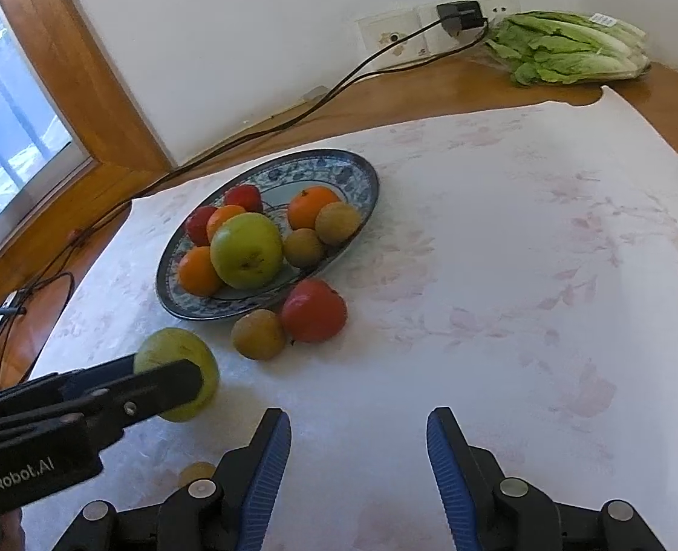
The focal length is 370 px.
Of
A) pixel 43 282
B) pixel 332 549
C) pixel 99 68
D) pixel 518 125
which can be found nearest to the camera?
pixel 332 549

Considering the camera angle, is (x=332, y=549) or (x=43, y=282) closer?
(x=332, y=549)

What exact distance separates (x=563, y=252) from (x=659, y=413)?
3.84 inches

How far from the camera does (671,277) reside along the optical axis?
13.4 centimetres

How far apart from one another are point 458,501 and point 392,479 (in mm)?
61

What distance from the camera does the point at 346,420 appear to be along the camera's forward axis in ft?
0.506

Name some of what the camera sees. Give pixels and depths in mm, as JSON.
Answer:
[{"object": "bench", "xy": [572, 291], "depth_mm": 155}]

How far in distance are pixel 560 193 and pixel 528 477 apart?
0.563ft

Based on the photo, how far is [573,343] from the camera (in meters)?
0.138

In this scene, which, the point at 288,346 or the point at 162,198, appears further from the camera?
the point at 162,198

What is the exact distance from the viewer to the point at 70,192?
472mm

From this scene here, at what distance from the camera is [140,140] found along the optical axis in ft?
1.532

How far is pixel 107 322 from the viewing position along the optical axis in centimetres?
28.3

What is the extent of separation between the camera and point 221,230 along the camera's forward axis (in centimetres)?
21.0

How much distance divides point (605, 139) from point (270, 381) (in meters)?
0.295

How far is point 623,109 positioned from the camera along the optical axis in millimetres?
238

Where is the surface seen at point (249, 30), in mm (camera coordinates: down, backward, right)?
(-344, -427, -127)

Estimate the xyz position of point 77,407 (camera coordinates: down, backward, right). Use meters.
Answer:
(0.041, -0.098, -0.090)
